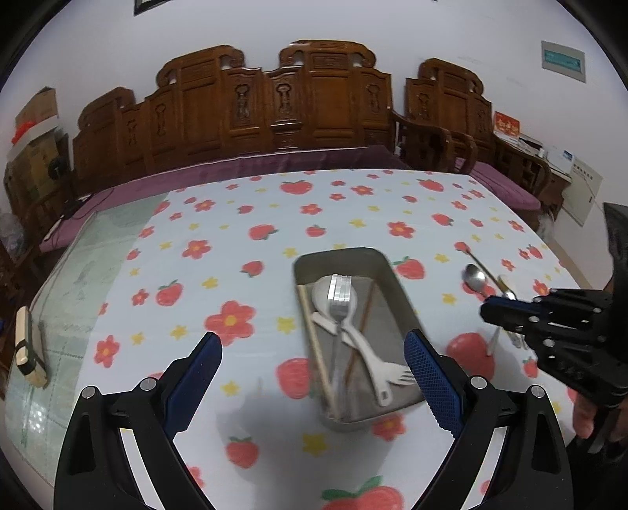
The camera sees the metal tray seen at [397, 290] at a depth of 28.1 centimetres.
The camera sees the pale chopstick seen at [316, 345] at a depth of 26.1 centimetres.
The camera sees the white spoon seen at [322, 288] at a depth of 29.9 centimetres.
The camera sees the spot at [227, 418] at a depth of 20.6 centimetres.
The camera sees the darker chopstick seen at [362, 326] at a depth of 29.0 centimetres.
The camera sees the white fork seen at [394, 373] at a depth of 23.5 centimetres.
